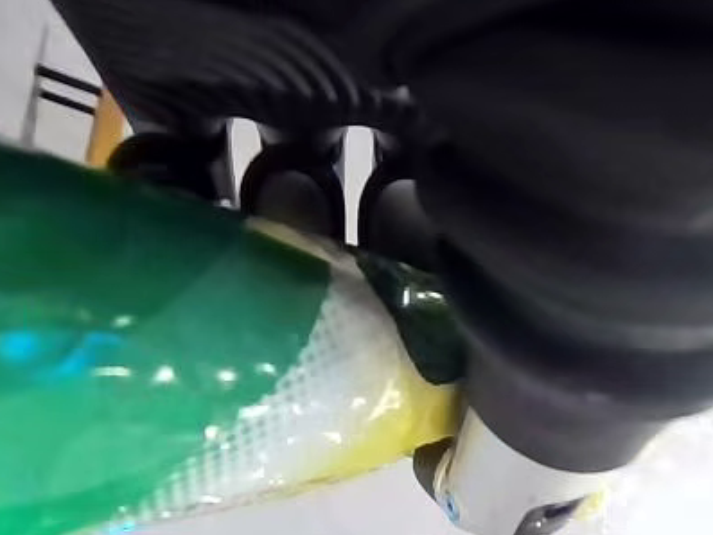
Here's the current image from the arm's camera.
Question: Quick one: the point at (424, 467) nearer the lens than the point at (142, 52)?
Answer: no

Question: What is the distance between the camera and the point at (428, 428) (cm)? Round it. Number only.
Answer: 8

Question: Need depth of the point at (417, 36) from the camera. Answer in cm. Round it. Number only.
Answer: 6

